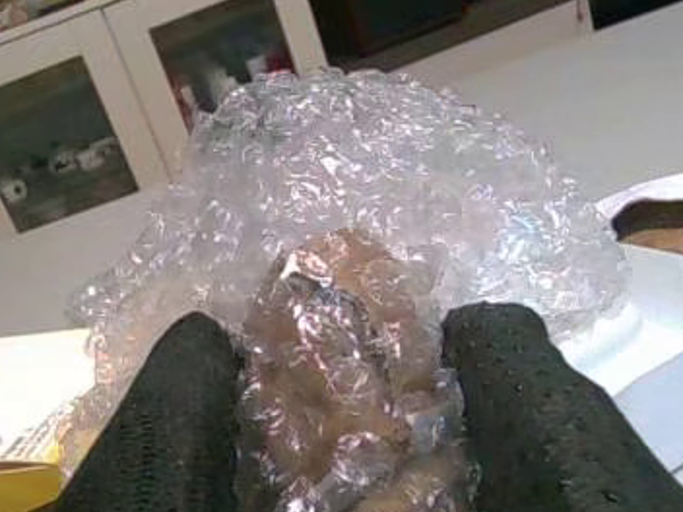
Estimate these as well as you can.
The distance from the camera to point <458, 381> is 0.092m.
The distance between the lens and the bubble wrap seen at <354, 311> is 0.096m.
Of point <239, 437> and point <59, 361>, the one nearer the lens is point <239, 437>.
